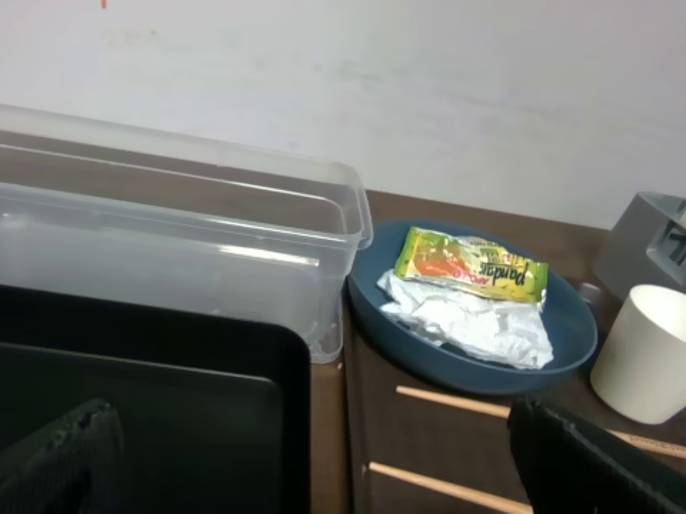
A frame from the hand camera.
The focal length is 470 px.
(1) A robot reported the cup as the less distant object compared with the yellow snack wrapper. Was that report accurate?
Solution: Yes.
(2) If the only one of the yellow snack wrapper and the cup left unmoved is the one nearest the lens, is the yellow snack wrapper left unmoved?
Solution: No.
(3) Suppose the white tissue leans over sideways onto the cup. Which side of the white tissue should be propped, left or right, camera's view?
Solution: Right.
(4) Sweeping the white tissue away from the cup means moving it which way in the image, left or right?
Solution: Left.
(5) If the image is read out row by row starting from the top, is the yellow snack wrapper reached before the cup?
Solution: Yes.
